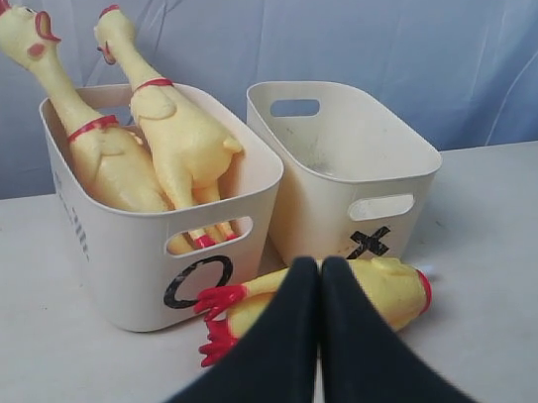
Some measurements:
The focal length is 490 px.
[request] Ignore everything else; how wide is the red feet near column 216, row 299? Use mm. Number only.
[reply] 21
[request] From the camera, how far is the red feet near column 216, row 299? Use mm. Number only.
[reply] 428
